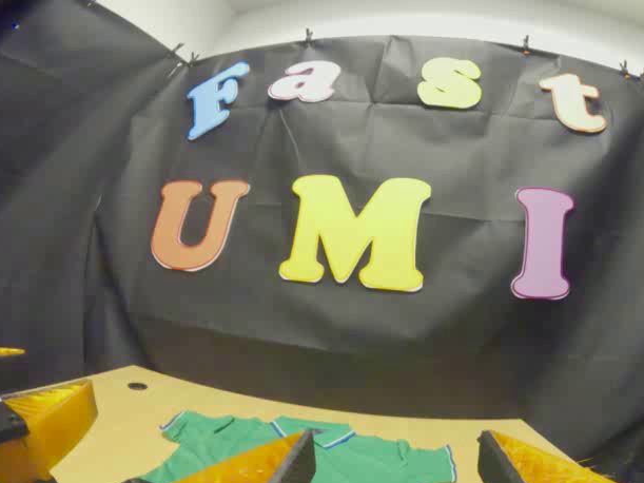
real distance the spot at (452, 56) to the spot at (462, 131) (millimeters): 402
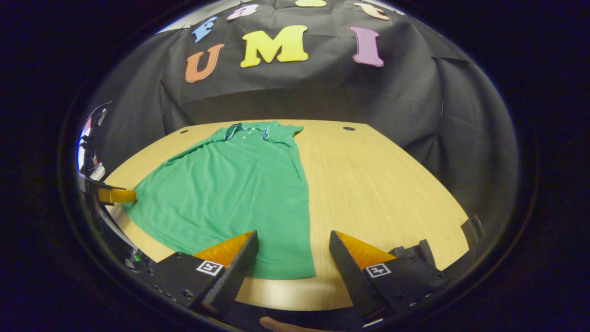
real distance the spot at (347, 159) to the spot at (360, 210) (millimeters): 166
